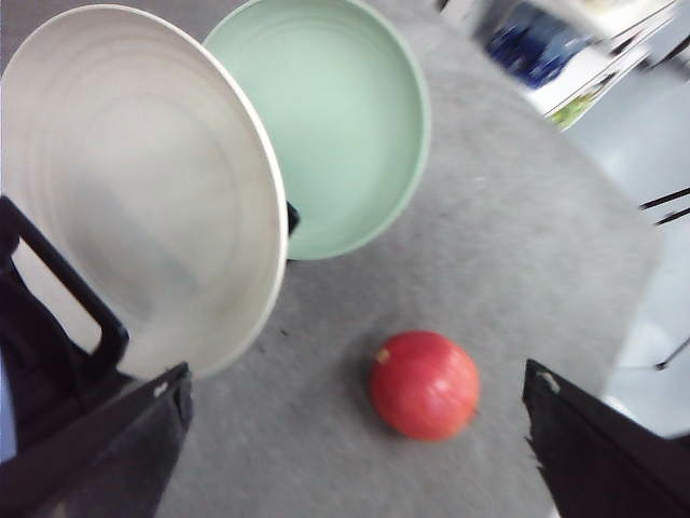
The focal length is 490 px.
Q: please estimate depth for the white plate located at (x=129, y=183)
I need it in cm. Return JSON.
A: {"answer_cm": 31.9}
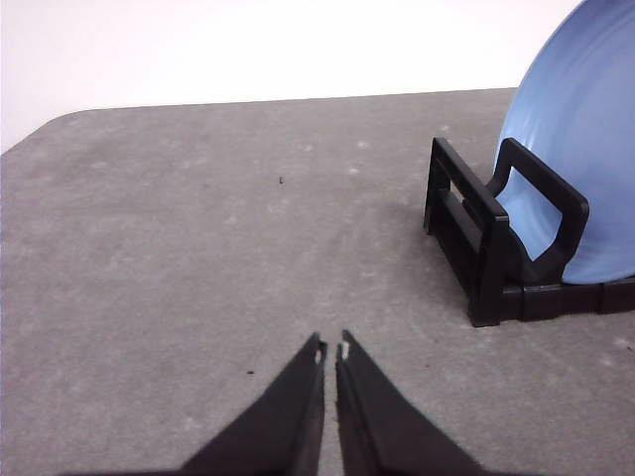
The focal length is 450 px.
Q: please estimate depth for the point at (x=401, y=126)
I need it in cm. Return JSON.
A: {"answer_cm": 57.7}
